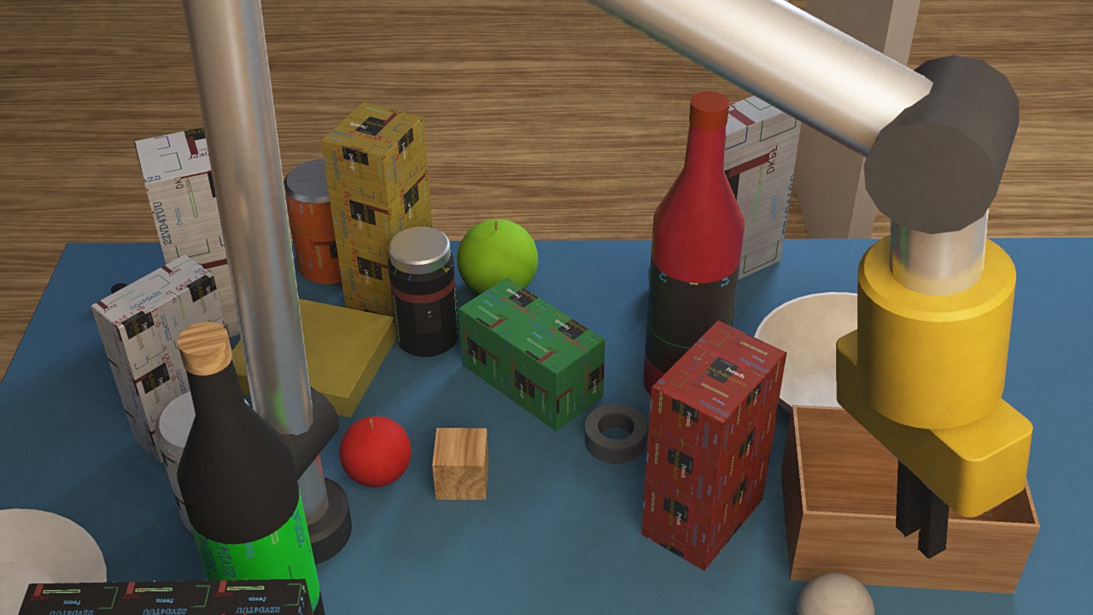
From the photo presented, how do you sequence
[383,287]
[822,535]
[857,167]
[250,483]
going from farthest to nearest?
[857,167] > [383,287] > [822,535] > [250,483]

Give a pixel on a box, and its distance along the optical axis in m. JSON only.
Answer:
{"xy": [374, 196], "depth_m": 1.117}

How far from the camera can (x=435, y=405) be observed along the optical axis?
113.2 cm

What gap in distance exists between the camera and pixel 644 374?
1.14 meters

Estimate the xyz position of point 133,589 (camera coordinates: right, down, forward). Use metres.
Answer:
(-0.240, 0.164, 0.720)

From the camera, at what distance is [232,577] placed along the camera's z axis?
0.85 meters

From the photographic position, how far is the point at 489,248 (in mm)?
1195

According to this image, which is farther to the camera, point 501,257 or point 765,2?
point 501,257

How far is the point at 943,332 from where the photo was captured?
0.57 m

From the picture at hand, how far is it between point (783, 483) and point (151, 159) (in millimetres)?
618

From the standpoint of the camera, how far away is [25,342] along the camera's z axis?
120.0 centimetres

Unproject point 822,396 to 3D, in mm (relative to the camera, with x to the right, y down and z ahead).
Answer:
(252, 81, 1131)

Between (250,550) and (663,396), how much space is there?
0.31m

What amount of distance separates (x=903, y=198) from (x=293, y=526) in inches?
19.41

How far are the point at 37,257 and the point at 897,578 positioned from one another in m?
2.03

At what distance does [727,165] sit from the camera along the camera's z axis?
3.774 ft

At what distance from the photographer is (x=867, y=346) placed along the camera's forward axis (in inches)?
24.00

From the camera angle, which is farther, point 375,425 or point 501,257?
point 501,257
